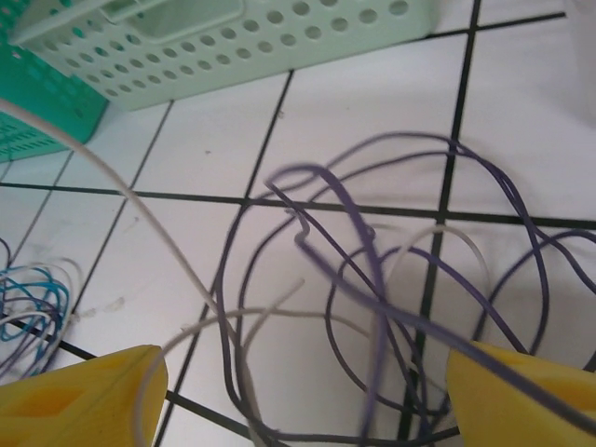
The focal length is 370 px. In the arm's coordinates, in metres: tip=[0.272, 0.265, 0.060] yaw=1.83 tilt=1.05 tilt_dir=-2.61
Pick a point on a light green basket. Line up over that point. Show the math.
Light green basket: at (261, 47)
Going straight down, the gripper lands at: (366, 384)
Error right in the picture ≈ -0.031 m
Error up in the picture ≈ 0.175 m
Picture right, in the arm's axes = (cos(yaw), sin(yaw)) = (cos(1.83), sin(1.83)) = (-0.256, 0.967)
Picture up, in the arm's axes = (-sin(yaw), cos(yaw)) = (-0.967, -0.256)
Move = error right · picture right + error up · picture up = -0.031 · (-0.256, 0.967) + 0.175 · (-0.967, -0.256) = (-0.161, -0.075) m
Goal = tip + move = (0.272, 0.265) + (-0.161, -0.075) = (0.111, 0.190) m
Length of the move = √((-0.161)² + (-0.075)²) = 0.178 m
Lined up before the move (within 0.02 m)? 0.178 ≥ 0.02, so no
